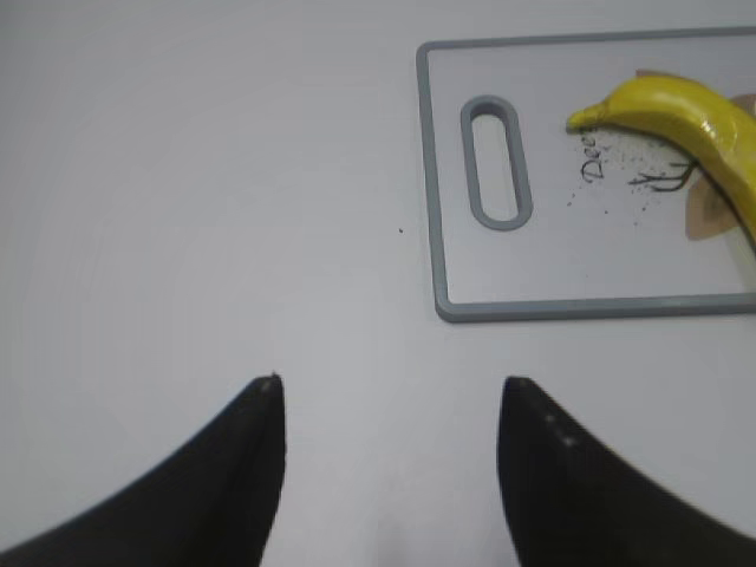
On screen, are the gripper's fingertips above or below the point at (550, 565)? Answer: above
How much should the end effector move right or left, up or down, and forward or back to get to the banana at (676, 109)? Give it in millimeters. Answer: right by 183; up by 37; forward by 281
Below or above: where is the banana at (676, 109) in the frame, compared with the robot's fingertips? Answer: above
